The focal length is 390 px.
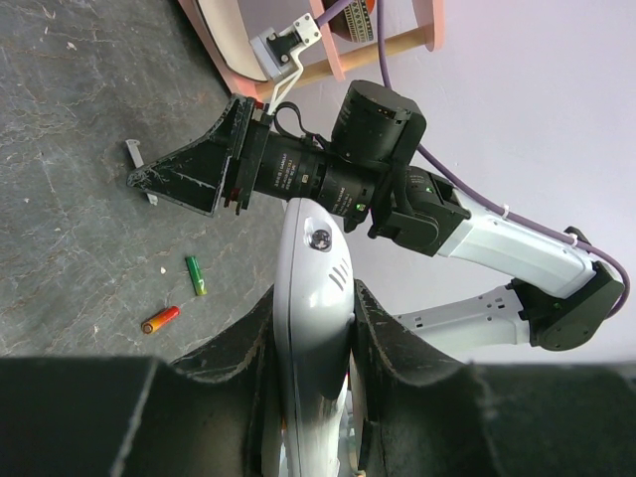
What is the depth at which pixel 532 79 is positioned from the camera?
0.748 meters

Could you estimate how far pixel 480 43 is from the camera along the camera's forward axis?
2.468 ft

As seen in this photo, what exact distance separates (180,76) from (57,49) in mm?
208

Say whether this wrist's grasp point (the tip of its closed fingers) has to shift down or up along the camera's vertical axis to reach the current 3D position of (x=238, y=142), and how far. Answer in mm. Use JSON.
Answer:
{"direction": "up", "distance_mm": 96}

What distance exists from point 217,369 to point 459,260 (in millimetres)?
804

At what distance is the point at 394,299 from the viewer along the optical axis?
85.2 centimetres

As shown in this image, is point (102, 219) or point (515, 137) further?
point (515, 137)

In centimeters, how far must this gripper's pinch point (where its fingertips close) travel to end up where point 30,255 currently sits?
20.0

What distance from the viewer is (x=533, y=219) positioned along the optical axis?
788 mm

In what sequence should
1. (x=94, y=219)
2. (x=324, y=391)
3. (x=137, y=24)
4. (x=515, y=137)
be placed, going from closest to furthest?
1. (x=324, y=391)
2. (x=94, y=219)
3. (x=137, y=24)
4. (x=515, y=137)

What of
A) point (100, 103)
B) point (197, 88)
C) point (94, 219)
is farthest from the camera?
point (197, 88)

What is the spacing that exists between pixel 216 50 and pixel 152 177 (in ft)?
1.079

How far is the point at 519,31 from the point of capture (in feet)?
2.416

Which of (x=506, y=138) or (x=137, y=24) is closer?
(x=137, y=24)

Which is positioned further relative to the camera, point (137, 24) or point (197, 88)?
point (197, 88)

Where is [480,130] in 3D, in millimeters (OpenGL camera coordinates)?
(314, 219, -779)

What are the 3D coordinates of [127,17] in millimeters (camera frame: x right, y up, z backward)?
(-211, 238, -413)

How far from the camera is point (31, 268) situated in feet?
0.775

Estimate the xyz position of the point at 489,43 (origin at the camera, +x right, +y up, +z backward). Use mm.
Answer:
(321, 381, -749)

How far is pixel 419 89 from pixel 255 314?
2.545 ft

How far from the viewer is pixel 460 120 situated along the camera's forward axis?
2.566 ft

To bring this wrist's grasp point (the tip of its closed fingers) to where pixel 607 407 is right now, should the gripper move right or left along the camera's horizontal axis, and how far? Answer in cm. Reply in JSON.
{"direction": "right", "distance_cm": 2.5}

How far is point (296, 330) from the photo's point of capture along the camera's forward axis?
0.087 m

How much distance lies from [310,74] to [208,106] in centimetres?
22.0

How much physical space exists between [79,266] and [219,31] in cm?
43.0

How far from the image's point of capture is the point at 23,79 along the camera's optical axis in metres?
0.266

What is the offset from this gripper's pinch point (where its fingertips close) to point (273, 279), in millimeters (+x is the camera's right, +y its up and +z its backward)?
(-81, -47, -498)
